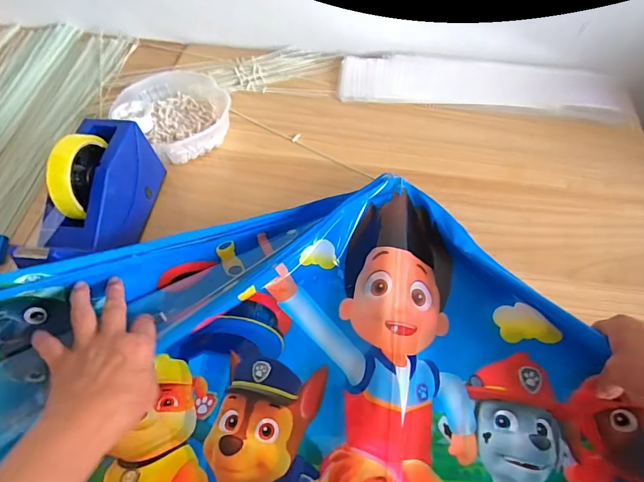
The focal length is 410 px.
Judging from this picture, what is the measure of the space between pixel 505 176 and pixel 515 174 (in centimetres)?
1.4

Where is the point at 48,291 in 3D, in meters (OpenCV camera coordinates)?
(-0.261, 0.048, 0.411)

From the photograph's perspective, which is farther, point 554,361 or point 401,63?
point 401,63

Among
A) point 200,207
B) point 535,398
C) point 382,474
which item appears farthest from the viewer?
point 200,207

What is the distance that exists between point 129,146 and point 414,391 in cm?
41.7

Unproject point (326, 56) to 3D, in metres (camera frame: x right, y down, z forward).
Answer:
(0.010, -0.322, 0.707)

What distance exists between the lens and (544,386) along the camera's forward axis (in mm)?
391

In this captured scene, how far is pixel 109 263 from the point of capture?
1.374 ft

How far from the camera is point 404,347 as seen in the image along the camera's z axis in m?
0.41

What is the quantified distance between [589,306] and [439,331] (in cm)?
18.9

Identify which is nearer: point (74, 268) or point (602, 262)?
point (74, 268)

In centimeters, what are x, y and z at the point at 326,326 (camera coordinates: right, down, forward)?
(0.5, 9.3, 44.2)

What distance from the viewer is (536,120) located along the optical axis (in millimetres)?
612

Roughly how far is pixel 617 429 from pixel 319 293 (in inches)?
12.63

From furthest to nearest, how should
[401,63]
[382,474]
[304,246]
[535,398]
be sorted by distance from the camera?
1. [401,63]
2. [304,246]
3. [535,398]
4. [382,474]

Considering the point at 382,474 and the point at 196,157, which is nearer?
the point at 382,474

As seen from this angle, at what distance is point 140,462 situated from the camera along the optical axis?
0.38 meters

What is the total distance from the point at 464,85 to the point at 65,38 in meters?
0.71

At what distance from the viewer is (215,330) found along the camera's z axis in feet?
1.47

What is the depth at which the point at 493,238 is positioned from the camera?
0.52 meters

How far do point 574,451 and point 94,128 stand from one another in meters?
0.61

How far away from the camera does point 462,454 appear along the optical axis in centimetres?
36.9

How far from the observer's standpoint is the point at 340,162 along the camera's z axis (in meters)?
0.59
